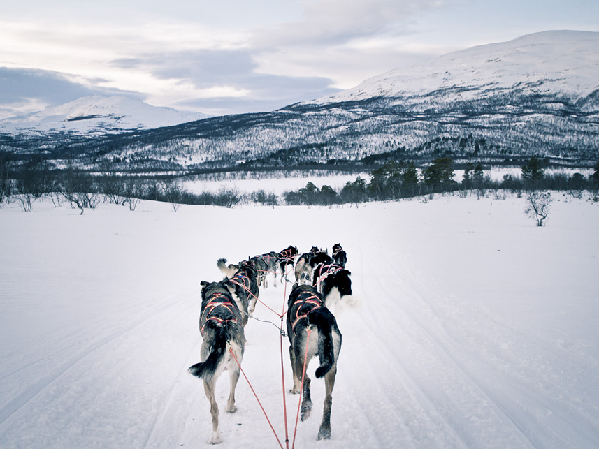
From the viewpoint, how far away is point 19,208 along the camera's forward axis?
28476mm

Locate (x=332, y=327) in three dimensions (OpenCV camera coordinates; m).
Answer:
(0.40, 1.25, 3.63)

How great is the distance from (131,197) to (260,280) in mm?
38170

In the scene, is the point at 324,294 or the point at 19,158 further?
the point at 19,158

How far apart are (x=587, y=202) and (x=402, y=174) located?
4312 cm

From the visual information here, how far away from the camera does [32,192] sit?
117 feet

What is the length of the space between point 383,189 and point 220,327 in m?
68.1

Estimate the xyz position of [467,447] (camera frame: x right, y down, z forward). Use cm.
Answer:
(177, 237, 316)

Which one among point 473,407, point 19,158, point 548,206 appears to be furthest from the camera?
point 19,158

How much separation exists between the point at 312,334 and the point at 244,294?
2709mm

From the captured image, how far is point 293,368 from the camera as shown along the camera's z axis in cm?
386

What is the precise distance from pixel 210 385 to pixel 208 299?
1.59 m

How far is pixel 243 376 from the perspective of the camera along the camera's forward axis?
4706 millimetres

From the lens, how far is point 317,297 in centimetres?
448

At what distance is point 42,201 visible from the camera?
109 feet

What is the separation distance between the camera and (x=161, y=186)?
235 feet

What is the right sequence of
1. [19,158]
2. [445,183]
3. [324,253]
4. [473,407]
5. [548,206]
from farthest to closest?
[445,183], [19,158], [548,206], [324,253], [473,407]

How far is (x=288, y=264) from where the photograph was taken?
1018cm

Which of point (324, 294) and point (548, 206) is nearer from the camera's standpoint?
point (324, 294)

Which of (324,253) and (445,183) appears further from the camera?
(445,183)

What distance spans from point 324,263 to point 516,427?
15.1 feet

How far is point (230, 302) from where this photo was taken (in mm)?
4562

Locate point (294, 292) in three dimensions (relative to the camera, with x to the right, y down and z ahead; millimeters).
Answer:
(-82, 1153, 5090)
